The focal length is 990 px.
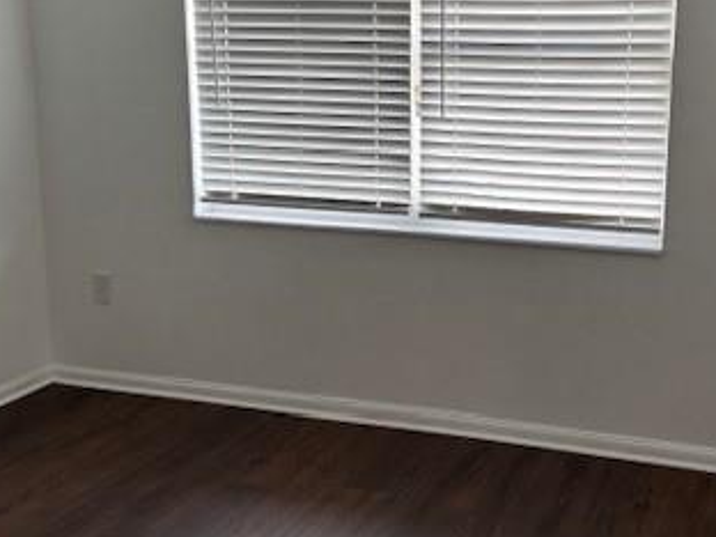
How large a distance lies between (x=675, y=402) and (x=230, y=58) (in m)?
2.03

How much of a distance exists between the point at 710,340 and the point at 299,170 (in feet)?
5.25

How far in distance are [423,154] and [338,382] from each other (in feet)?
3.05

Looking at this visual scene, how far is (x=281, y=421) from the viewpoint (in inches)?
150

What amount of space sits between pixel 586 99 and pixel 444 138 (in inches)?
20.8

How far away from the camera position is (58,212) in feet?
13.6

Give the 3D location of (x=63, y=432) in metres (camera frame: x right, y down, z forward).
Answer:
(-1.07, 0.60, 3.76)

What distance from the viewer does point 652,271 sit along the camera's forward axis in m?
3.23

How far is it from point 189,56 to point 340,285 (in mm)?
1027

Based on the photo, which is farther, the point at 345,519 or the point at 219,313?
the point at 219,313

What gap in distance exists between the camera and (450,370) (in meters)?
3.60

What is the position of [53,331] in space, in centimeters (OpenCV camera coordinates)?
(-126, 26, 428)

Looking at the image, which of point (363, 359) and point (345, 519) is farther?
point (363, 359)

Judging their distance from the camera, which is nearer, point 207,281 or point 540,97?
point 540,97

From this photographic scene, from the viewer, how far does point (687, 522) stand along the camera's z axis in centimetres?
293

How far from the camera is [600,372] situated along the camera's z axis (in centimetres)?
337

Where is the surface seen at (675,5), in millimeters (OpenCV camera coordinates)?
(999, -827, 3026)

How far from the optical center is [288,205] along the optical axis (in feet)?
12.5

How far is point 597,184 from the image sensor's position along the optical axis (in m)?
3.29

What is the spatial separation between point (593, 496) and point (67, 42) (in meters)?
2.59

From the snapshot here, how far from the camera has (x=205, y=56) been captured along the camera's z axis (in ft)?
12.4
